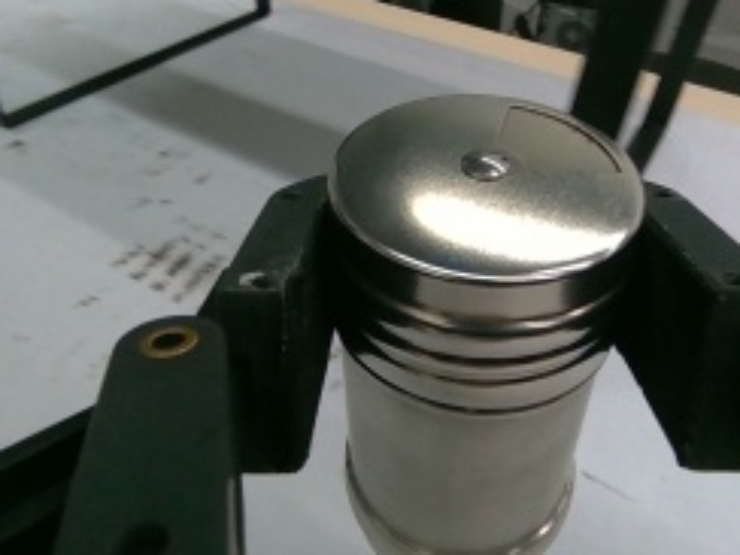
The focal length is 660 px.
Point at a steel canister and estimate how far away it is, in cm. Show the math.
Position in the image: (486, 198)
Opposite edges: (341, 326), (611, 326)
Size in pixels = 611 - 341 = 270 px
Real size ≈ 3.2 cm
Distance = focal length × real size / size in pixels = 660 × 3.2 / 270 = 7.8 cm
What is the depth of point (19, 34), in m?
0.442
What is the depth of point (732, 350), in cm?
7.0
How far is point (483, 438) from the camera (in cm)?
7.8
